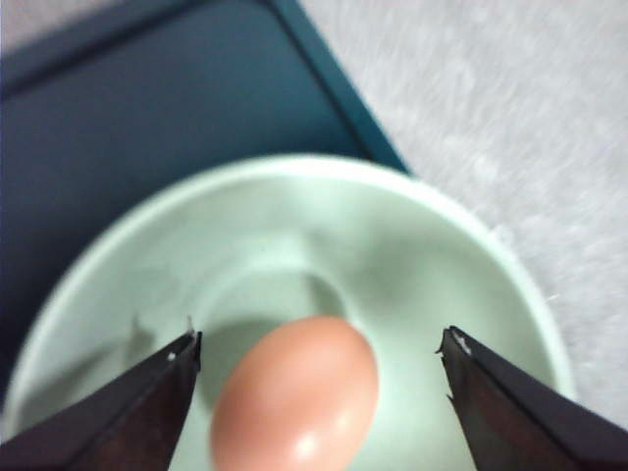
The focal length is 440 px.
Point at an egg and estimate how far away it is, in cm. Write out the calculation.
Location: (297, 401)
Edge pixels: (221, 393), (377, 393)
Size in pixels = 377 - 221 = 156 px
Real size ≈ 4.6 cm
Distance = focal length · real size / size in pixels = 440 · 4.6 / 156 = 13.0 cm
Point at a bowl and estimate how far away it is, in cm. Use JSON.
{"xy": [251, 245], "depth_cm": 15.0}
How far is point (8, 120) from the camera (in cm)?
15.7
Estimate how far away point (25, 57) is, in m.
0.157
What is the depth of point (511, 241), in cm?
18.9
